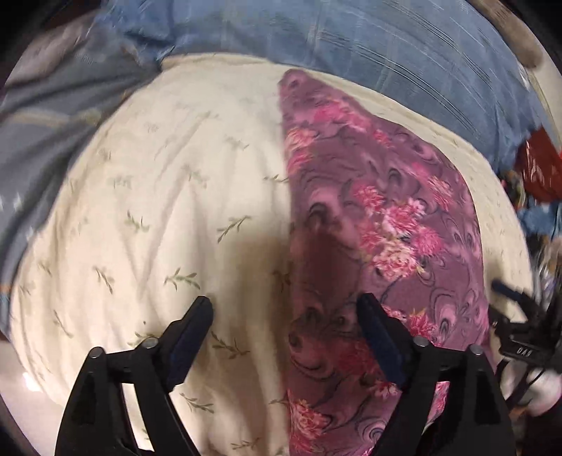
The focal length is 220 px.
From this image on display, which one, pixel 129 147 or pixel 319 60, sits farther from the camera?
pixel 319 60

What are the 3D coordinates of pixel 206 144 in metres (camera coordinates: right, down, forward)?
(-0.074, -0.091, 0.191)

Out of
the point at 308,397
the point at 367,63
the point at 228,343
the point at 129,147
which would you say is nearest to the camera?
the point at 308,397

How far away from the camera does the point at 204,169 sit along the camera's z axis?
17.6 centimetres

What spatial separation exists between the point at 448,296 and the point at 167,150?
0.923ft

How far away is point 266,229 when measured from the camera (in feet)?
0.532

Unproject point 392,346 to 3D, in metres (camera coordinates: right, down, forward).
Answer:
(0.042, 0.041, 0.067)

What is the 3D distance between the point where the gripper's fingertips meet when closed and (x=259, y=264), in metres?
0.029

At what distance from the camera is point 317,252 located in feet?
0.395

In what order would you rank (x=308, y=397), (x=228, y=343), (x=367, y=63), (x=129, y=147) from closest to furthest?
(x=308, y=397) < (x=228, y=343) < (x=129, y=147) < (x=367, y=63)

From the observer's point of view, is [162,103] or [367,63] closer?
[162,103]

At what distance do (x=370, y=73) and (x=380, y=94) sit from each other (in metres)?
0.056

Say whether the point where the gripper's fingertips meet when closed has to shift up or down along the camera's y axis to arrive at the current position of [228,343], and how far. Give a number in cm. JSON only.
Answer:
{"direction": "down", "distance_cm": 3.4}

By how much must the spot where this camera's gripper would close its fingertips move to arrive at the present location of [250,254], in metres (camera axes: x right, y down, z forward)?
(-0.022, -0.022, 0.021)

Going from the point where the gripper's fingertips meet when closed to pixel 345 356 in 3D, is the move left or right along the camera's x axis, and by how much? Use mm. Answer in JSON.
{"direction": "right", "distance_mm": 34}

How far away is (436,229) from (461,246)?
0.040m

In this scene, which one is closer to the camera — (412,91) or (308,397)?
(308,397)

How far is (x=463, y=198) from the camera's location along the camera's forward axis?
187mm

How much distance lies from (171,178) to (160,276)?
8.8 cm

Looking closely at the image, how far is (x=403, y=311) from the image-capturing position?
4.52 inches

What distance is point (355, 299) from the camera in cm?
11.1

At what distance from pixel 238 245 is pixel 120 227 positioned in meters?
0.101

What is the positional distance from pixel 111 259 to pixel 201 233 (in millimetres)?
78

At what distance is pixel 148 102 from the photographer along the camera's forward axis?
208 mm

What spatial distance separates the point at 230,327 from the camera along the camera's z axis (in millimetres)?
129

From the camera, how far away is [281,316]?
139 mm

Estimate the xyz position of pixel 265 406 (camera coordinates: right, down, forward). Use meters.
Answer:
(-0.011, 0.114, 0.113)
